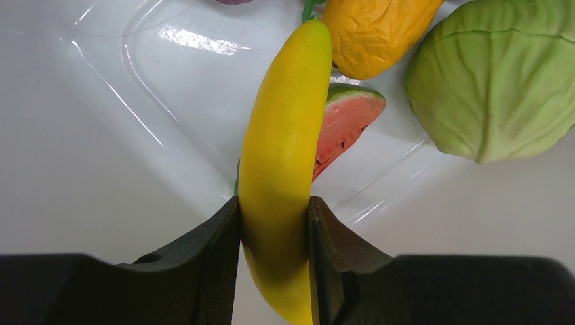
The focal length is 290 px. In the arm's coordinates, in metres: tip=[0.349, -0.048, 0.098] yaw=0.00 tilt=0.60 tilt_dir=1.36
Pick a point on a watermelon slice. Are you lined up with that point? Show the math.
Watermelon slice: at (342, 126)
Spot straight below the gripper: (276, 202)
Offset right in the image ≈ 0.051 m
Offset up in the image ≈ 0.030 m
Image right, in the arm's axes = (cos(yaw), sin(yaw)) = (cos(0.00), sin(0.00)) = (1.000, 0.000)
Image up, in the arm's axes = (-sin(yaw), cos(yaw)) = (0.000, 1.000)
Move = offset right × image right + offset up × image up = 0.051 × (1.000, 0.000) + 0.030 × (0.000, 1.000) = (0.051, 0.030) m
Target = tip + move = (0.349, -0.048) + (0.051, 0.030) = (0.400, -0.018) m
Distance to move = √(0.051² + 0.030²) = 0.059 m
Lined up (within 0.02 m)? 0.059 ≥ 0.02, so no
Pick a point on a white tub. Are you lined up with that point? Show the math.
White tub: at (102, 136)
Spot straight below the gripper: (276, 202)
Offset right in the image ≈ -0.114 m
Offset up in the image ≈ 0.021 m
Image right, in the arm's axes = (cos(yaw), sin(yaw)) = (cos(0.00), sin(0.00)) = (1.000, 0.000)
Image up, in the arm's axes = (-sin(yaw), cos(yaw)) = (0.000, 1.000)
Move = offset right × image right + offset up × image up = -0.114 × (1.000, 0.000) + 0.021 × (0.000, 1.000) = (-0.114, 0.021) m
Target = tip + move = (0.349, -0.048) + (-0.114, 0.021) = (0.235, -0.027) m
Distance to move = √((-0.114)² + 0.021²) = 0.116 m
Lined up (within 0.02 m)? 0.116 ≥ 0.02, so no
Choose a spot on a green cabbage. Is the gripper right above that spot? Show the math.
Green cabbage: at (494, 74)
Spot straight below the gripper: (276, 202)
Offset right in the image ≈ 0.115 m
Offset up in the image ≈ 0.064 m
Image right, in the arm's axes = (cos(yaw), sin(yaw)) = (cos(0.00), sin(0.00)) = (1.000, 0.000)
Image up, in the arm's axes = (-sin(yaw), cos(yaw)) = (0.000, 1.000)
Move = offset right × image right + offset up × image up = 0.115 × (1.000, 0.000) + 0.064 × (0.000, 1.000) = (0.115, 0.064) m
Target = tip + move = (0.349, -0.048) + (0.115, 0.064) = (0.464, 0.016) m
Distance to move = √(0.115² + 0.064²) = 0.132 m
Lined up (within 0.02 m)? 0.132 ≥ 0.02, so no
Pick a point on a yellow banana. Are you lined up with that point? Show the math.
Yellow banana: at (281, 156)
Spot straight below the gripper: (276, 202)
Offset right in the image ≈ -0.001 m
Offset up in the image ≈ 0.032 m
Image right, in the arm's axes = (cos(yaw), sin(yaw)) = (cos(0.00), sin(0.00)) = (1.000, 0.000)
Image up, in the arm's axes = (-sin(yaw), cos(yaw)) = (0.000, 1.000)
Move = offset right × image right + offset up × image up = -0.001 × (1.000, 0.000) + 0.032 × (0.000, 1.000) = (-0.001, 0.032) m
Target = tip + move = (0.349, -0.048) + (-0.001, 0.032) = (0.348, -0.016) m
Distance to move = √((-0.001)² + 0.032²) = 0.032 m
Lined up (within 0.02 m)? 0.032 ≥ 0.02, so no
